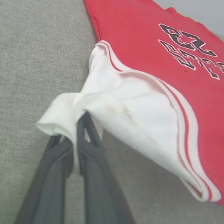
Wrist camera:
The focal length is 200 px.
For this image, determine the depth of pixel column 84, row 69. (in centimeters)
19.4 centimeters

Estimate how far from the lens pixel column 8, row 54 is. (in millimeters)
160 millimeters

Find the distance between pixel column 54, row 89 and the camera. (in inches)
6.4 inches

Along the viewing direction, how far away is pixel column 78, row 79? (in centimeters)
18.3 centimeters

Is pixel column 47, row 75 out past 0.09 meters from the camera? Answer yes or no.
Yes

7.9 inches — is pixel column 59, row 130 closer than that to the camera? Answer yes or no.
Yes

